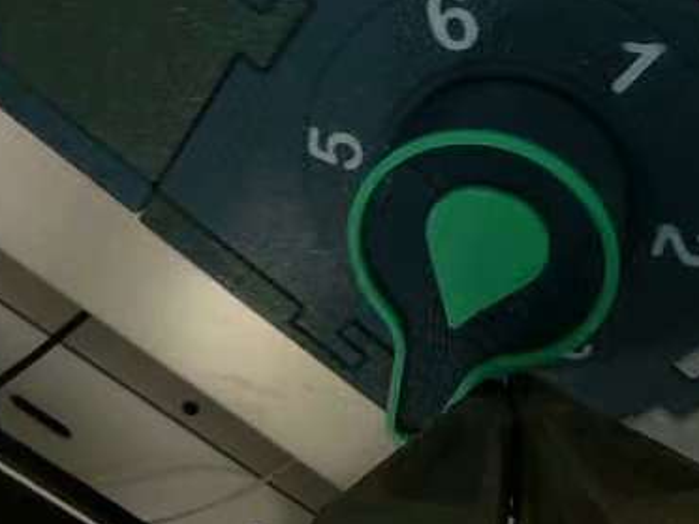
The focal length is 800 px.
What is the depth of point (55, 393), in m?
0.473
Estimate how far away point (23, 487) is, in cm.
36.4
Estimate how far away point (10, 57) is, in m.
0.146
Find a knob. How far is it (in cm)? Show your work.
Position in the image: (485, 263)
Edges: (453, 86), (525, 368)
Size in pixels = √((525 - 453)² + (368 - 86)²) = 291 px
Actual size ≈ 4.6 cm
Depth = focal length × actual size / size in pixels = 800 × 4.6 / 291 = 12.6 cm
